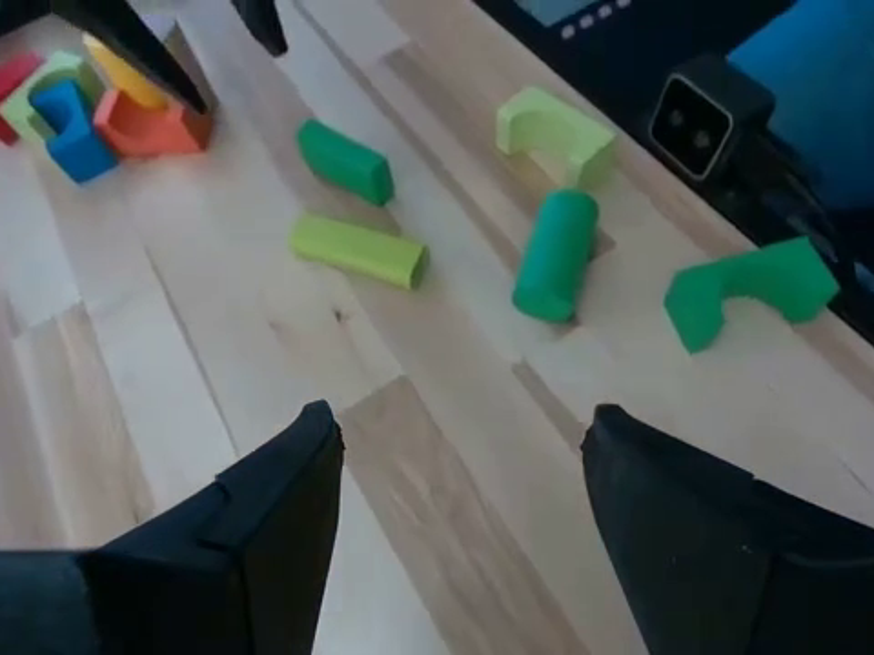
Suppose the short green roll is rotated so it points at the green arch. Does it then point right or left in the camera's view?
=> right
If the green arch is towed to the left on screen, is it being pulled toward the short green roll?
=> yes
Which of the short green roll or the green arch survives longer if the picture is cropped downward from its top?
=> the green arch
